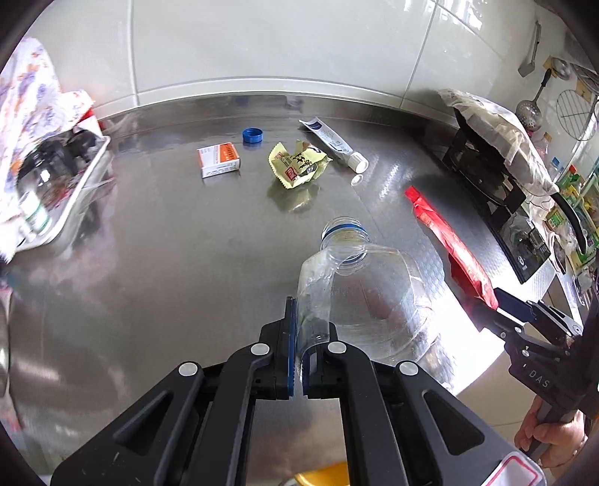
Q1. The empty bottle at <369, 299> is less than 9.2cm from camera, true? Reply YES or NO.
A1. NO

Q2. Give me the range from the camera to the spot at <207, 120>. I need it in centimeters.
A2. That's 36.5cm.

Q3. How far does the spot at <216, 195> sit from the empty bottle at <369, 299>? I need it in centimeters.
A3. I'd say 20.7cm.

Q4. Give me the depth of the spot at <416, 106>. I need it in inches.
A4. I'd estimate 18.0in.

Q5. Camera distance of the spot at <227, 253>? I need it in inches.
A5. 8.2in or so.

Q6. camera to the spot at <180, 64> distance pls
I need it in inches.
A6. I'd say 10.5in.

